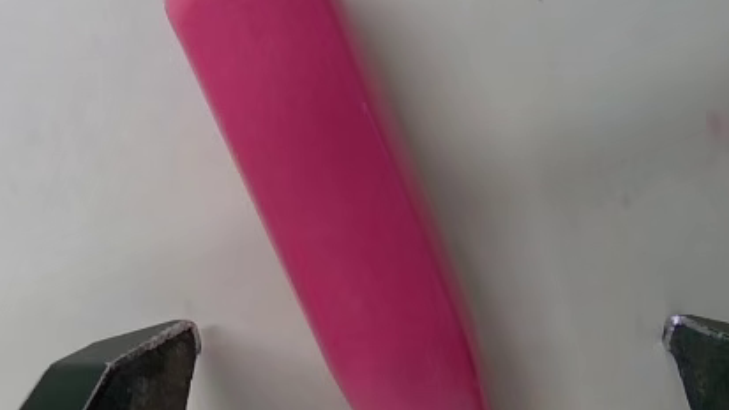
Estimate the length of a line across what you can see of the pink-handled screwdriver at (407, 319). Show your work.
Real size ≈ 1.9 cm
Edge pixels: (324, 353), (460, 299)
Size in pixels = √((460 - 324)² + (353 - 299)²) = 146 px
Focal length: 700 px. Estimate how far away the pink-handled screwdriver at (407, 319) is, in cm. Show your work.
Distance = focal length · real size / size in pixels = 700 · 1.9 / 146 = 9.1 cm
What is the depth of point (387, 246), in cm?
8.4
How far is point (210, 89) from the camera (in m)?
0.081
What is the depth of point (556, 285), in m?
0.101
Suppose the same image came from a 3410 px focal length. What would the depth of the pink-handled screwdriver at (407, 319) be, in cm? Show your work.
Distance = focal length · real size / size in pixels = 3410 · 1.9 / 146 = 44.4 cm
